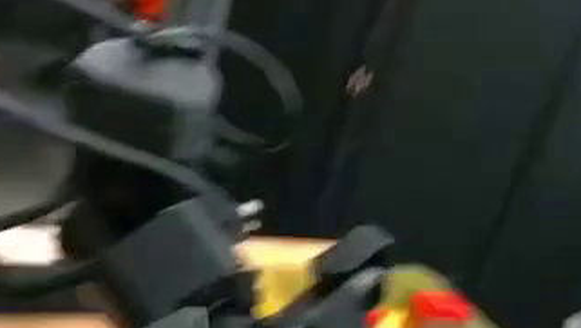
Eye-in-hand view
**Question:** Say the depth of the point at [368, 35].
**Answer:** I'd estimate 53.2in.

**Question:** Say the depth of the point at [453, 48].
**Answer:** I'd estimate 54.6in.

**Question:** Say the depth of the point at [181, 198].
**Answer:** I'd estimate 10.6in.

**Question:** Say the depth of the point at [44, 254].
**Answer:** I'd estimate 27.2in.

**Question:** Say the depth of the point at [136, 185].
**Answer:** I'd estimate 10.4in.

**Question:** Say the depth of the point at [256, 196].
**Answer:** I'd estimate 60.2in.

